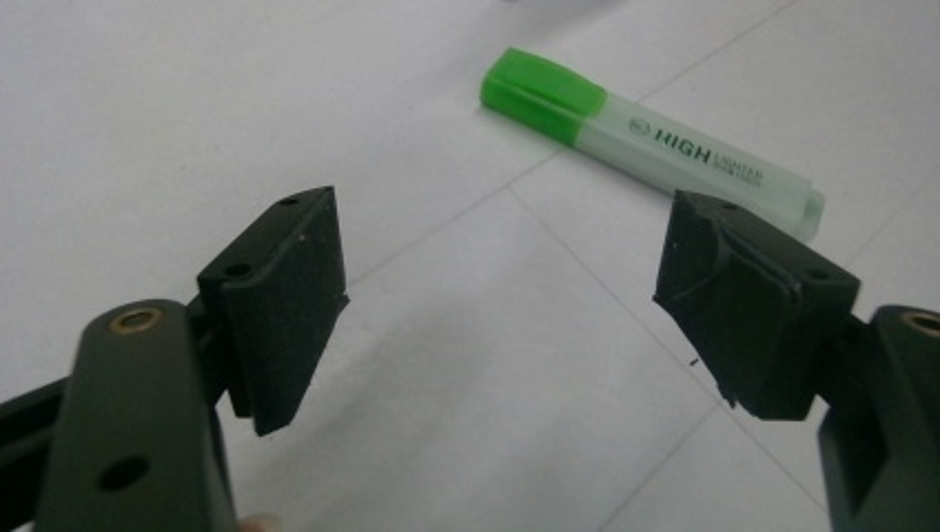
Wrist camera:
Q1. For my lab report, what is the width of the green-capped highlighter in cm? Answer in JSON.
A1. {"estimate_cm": 2.3}

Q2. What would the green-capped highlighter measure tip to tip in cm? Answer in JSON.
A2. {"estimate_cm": 11.9}

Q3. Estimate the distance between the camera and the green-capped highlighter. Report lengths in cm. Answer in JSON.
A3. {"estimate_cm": 15.9}

